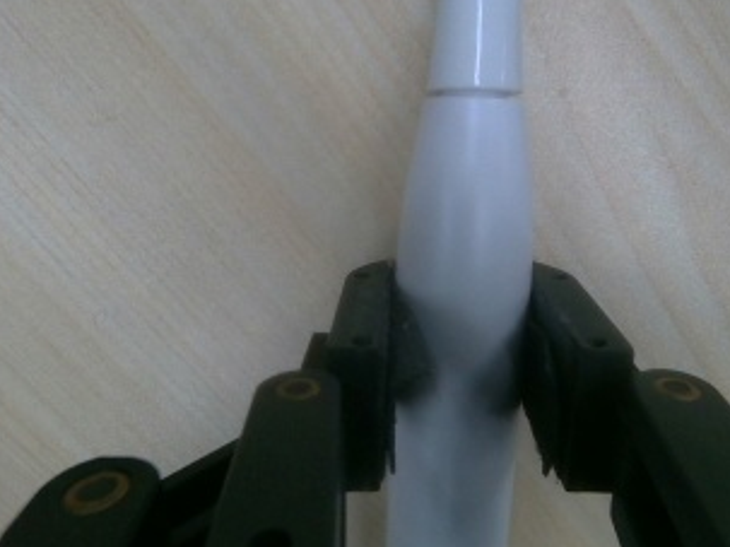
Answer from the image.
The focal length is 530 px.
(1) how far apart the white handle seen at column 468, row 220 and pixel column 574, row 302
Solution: ~0.021m
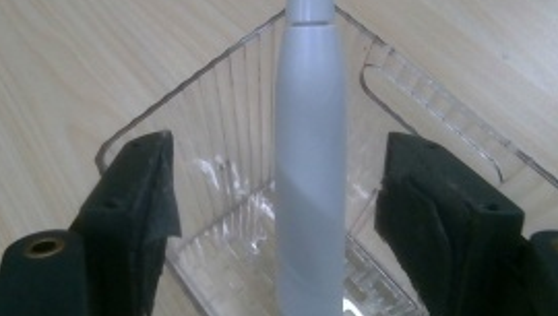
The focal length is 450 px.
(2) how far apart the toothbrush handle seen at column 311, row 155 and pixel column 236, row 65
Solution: ~0.039m
